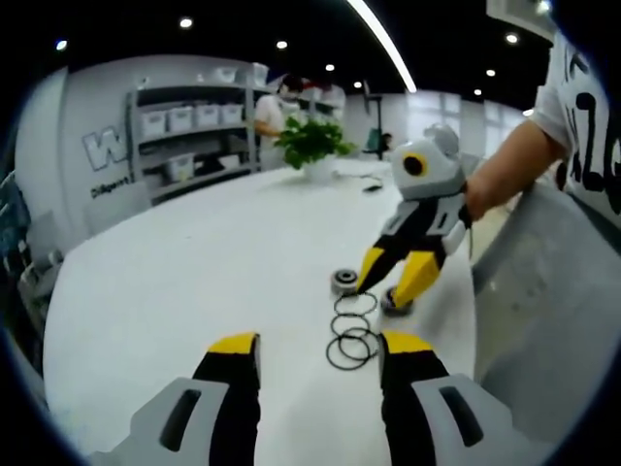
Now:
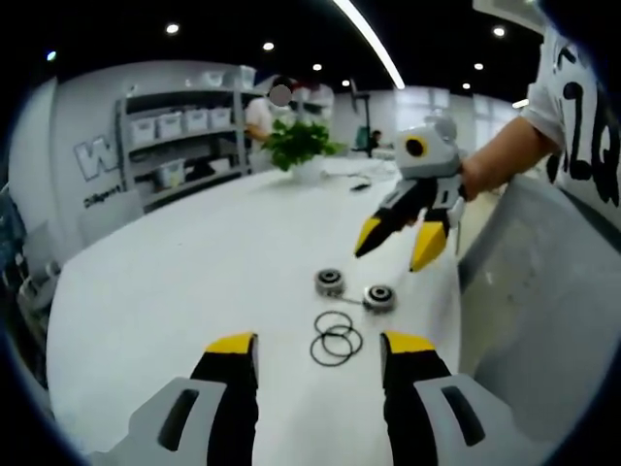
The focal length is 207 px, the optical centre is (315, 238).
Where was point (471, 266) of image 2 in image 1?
[482, 274]
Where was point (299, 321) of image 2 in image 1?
[312, 322]
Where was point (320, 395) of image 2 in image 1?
[336, 400]
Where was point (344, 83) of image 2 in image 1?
[357, 84]
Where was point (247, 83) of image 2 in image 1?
[260, 81]
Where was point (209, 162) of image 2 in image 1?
[218, 158]
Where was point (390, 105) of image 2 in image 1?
[402, 108]
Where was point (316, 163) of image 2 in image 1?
[328, 163]
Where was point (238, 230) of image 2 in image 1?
[249, 226]
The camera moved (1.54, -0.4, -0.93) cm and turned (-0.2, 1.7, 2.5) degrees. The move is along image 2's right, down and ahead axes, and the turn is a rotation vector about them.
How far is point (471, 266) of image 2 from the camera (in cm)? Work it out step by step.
Match in image 1: (482, 274)
Lens distortion: too large to triangulate
Depth by eye ≈ 28.3 cm
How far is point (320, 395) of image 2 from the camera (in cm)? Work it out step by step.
Match in image 1: (336, 400)
Lens distortion: too large to triangulate
Depth by eye ≈ 14.8 cm
